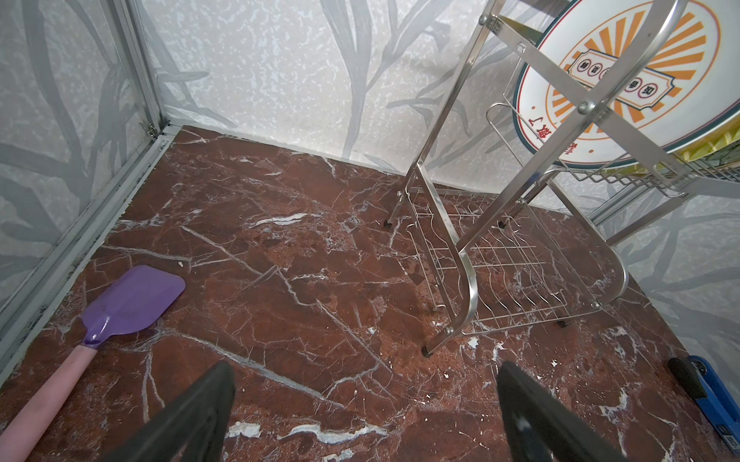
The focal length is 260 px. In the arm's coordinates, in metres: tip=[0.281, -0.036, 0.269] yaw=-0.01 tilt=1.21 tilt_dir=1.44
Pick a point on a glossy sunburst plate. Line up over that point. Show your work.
Glossy sunburst plate: at (669, 71)
Where the gripper would land: (295, 444)
Offset right in the picture ≈ 0.226 m
Offset up in the picture ≈ 0.200 m
Picture right, in the arm's axes = (cos(yaw), sin(yaw)) = (cos(-0.01), sin(-0.01)) = (1.000, -0.010)
Picture up, in the arm's axes = (-sin(yaw), cos(yaw)) = (0.010, 1.000)
Move = offset right × picture right + offset up × picture up = 0.226 × (1.000, -0.010) + 0.200 × (0.010, 1.000) = (0.228, 0.198) m
Goal = tip + move = (0.281, -0.036) + (0.228, 0.198) = (0.509, 0.162) m
Distance to move = √(0.228² + 0.198²) = 0.302 m
Lined up before moving (within 0.02 m)? 0.302 ≥ 0.02, so no
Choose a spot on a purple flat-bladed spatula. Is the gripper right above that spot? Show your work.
Purple flat-bladed spatula: at (128, 304)
Where the gripper would land: (295, 444)
Offset right in the picture ≈ -0.207 m
Offset up in the picture ≈ 0.115 m
Picture right, in the arm's axes = (cos(yaw), sin(yaw)) = (cos(-0.01), sin(-0.01)) = (1.000, -0.010)
Picture up, in the arm's axes = (-sin(yaw), cos(yaw)) = (0.010, 1.000)
Move = offset right × picture right + offset up × picture up = -0.207 × (1.000, -0.010) + 0.115 × (0.010, 1.000) = (-0.206, 0.117) m
Goal = tip + move = (0.281, -0.036) + (-0.206, 0.117) = (0.075, 0.081) m
Distance to move = √((-0.206)² + 0.117²) = 0.237 m
Lined up (within 0.02 m)? 0.237 ≥ 0.02, so no
